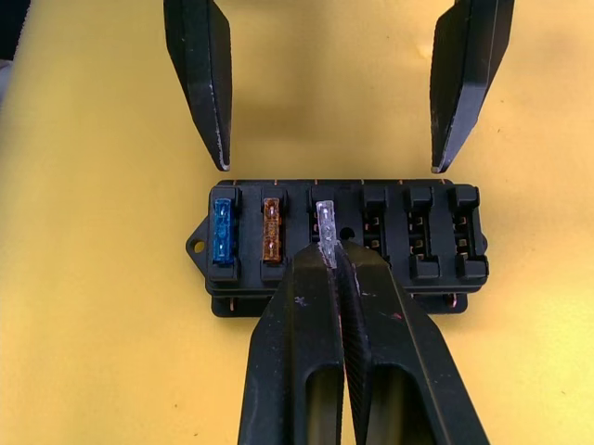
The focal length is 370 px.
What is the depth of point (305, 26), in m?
0.169
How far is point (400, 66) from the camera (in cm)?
16.4
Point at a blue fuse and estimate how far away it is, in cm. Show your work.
Location: (224, 209)
Edges: (223, 198), (223, 263)
Size in the image = 263 − 198 = 65 px
True size ≈ 2.1 cm
Depth = focal length × true size / size in the image = 370 × 2.1 / 65 = 12.0 cm
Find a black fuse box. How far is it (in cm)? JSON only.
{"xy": [419, 222], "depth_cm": 12.5}
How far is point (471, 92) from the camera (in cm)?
10.6
